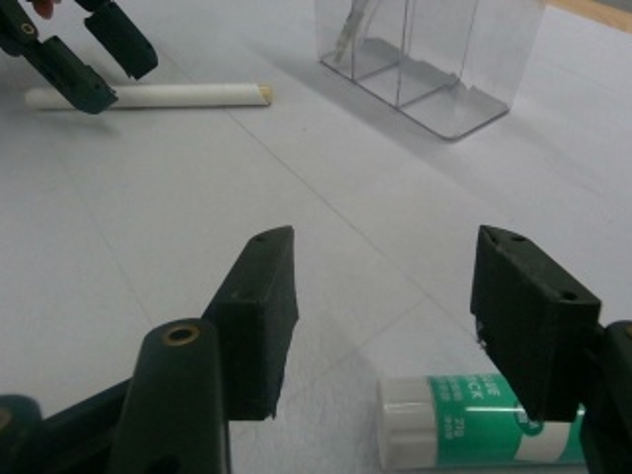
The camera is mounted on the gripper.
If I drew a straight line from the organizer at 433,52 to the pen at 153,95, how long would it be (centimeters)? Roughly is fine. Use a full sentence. A straight line from the organizer at 433,52 to the pen at 153,95 would be 16 cm long.
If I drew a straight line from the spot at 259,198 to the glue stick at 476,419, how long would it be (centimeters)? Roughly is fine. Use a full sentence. A straight line from the spot at 259,198 to the glue stick at 476,419 would be 14 cm long.
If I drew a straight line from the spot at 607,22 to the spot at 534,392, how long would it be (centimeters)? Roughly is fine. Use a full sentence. A straight line from the spot at 607,22 to the spot at 534,392 would be 44 cm long.
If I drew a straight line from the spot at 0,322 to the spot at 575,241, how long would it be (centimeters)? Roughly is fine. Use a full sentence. A straight line from the spot at 0,322 to the spot at 575,241 would be 24 cm long.
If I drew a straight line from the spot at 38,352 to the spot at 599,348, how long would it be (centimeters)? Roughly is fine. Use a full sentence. A straight line from the spot at 38,352 to the spot at 599,348 would be 18 cm long.
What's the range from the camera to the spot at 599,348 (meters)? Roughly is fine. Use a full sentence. The spot at 599,348 is at a depth of 0.07 m.
